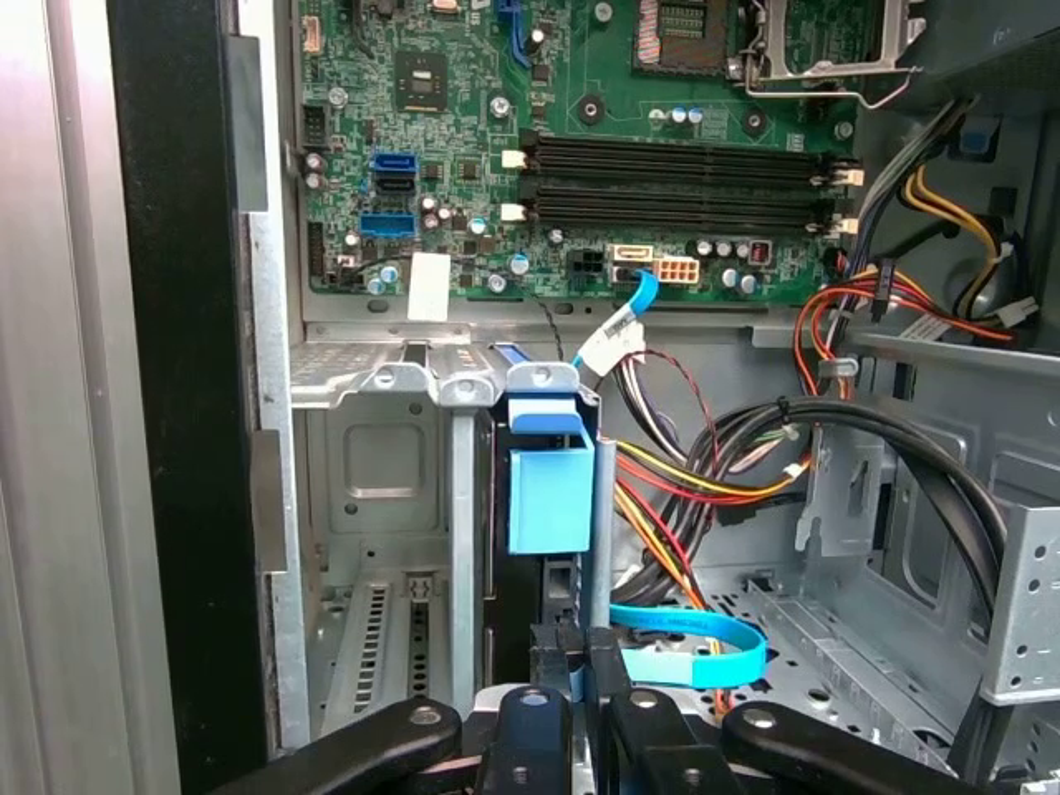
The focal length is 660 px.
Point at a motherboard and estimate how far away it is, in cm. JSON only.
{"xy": [565, 148], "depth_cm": 27.5}
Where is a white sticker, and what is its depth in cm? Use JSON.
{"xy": [428, 280], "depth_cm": 26.3}
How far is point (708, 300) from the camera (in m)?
0.306
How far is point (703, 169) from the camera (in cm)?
28.7
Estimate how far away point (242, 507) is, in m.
0.134
